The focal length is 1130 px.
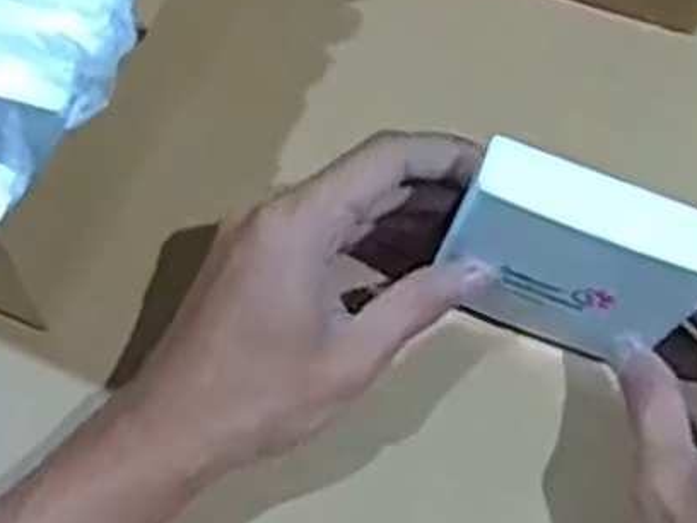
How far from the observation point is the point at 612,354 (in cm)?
42.5

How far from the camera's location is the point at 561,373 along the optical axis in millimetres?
439

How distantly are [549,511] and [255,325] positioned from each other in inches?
5.42

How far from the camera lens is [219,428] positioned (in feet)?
1.211

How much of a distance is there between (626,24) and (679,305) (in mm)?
172

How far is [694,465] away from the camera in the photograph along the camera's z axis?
0.375 m

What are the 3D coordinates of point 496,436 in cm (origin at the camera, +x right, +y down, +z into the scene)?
(5.5, 6.7, 43.2)

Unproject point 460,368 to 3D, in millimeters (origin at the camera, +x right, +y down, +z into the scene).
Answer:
(42, 42, 439)

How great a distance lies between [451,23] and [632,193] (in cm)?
16.3

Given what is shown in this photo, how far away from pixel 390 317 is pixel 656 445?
0.099 m

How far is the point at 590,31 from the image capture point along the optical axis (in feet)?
1.691

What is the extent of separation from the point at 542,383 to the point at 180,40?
0.208m

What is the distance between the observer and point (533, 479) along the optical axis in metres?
0.427

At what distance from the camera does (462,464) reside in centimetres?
42.9

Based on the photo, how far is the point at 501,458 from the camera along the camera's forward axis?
1.409 feet

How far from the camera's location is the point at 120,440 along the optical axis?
0.364 meters

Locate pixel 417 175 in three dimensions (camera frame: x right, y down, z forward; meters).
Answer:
(0.022, -0.029, 0.391)
